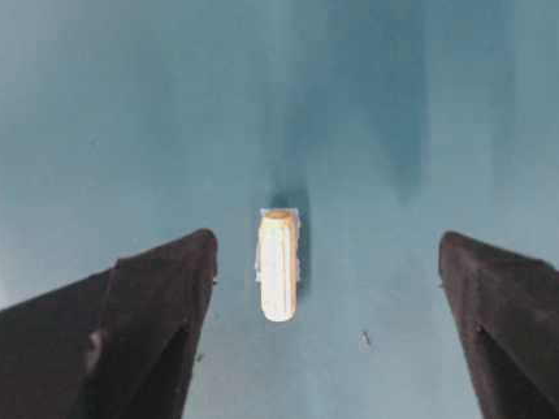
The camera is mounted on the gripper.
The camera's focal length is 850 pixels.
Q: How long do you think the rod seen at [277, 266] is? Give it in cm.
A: 2.5
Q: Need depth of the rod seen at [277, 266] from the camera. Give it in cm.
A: 18.3
